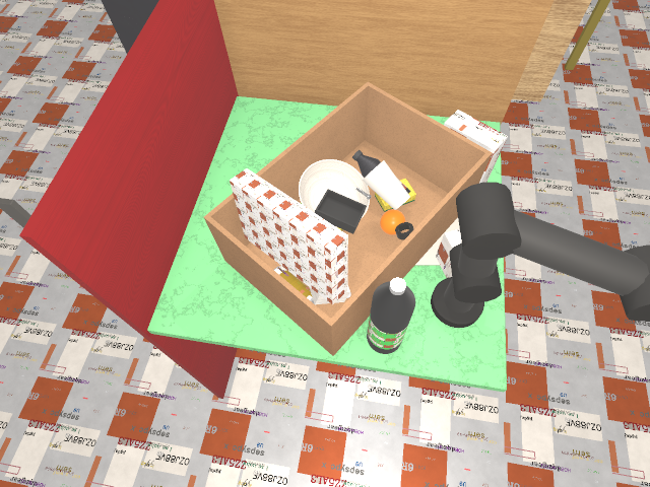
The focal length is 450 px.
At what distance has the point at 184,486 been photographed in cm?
171.8

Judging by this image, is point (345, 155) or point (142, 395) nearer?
point (345, 155)

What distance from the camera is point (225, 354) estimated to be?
1.83 metres

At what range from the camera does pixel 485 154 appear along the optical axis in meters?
1.10

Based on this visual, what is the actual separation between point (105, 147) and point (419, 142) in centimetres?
79.9

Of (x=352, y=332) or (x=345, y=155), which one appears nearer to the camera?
(x=352, y=332)

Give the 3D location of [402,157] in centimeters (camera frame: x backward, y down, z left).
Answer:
(-135.1, -26.1, -23.6)

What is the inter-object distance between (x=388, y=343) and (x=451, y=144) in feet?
1.79

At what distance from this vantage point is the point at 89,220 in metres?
0.85

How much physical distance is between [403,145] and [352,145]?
0.540 ft

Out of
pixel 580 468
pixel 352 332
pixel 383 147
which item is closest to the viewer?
pixel 352 332

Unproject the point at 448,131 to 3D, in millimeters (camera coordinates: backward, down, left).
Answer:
(-1145, -289, -318)

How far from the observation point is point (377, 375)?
1903 millimetres

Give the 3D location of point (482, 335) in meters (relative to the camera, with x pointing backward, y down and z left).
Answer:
(-1.102, 0.228, -0.391)

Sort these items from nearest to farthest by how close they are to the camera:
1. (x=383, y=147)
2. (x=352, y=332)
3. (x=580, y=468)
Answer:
(x=352, y=332) → (x=383, y=147) → (x=580, y=468)

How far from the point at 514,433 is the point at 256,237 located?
1374mm

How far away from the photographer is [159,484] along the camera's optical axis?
172.4cm

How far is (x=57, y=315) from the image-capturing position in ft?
6.85

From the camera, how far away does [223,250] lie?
1.14m

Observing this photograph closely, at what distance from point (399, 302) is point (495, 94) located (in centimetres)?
86.9

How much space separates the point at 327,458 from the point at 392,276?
1040 mm

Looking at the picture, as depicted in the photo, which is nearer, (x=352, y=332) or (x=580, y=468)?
(x=352, y=332)

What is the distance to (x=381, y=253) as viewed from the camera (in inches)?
48.08
